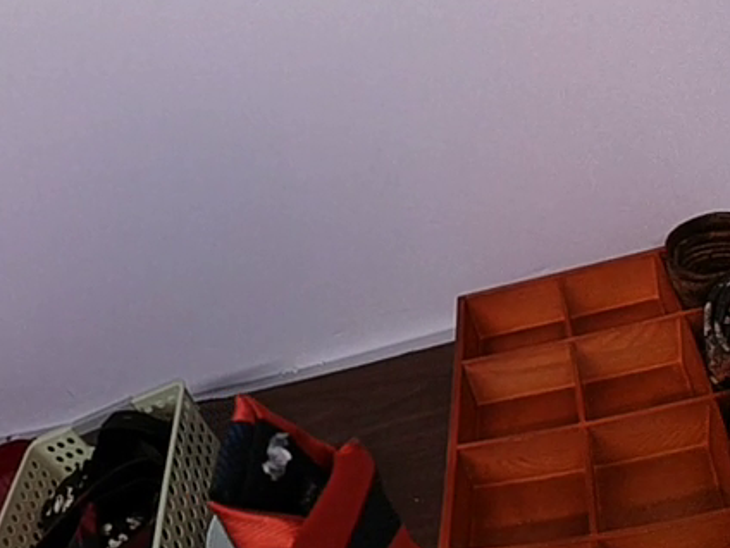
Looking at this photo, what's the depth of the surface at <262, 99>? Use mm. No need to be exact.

476

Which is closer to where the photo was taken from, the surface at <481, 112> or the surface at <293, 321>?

surface at <481, 112>

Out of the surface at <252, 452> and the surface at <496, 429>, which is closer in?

surface at <252, 452>

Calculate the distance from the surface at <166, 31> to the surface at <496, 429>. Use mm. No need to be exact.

421

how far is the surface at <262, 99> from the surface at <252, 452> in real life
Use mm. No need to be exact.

418

